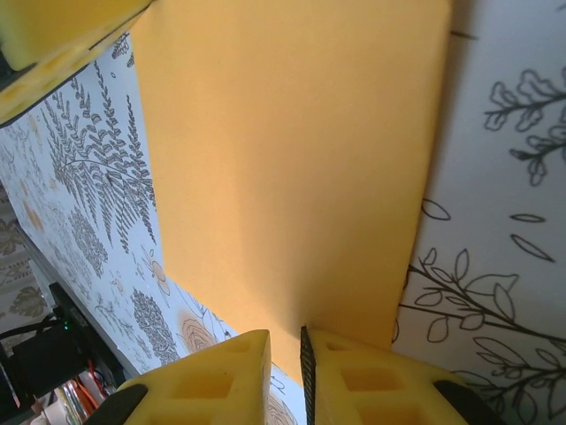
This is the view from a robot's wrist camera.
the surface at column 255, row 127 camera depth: 7.8 cm
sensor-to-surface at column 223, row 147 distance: 8.9 cm
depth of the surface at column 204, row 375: 6.9 cm
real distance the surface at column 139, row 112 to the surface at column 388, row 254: 9.5 cm
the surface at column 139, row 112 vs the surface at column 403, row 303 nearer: the surface at column 403, row 303
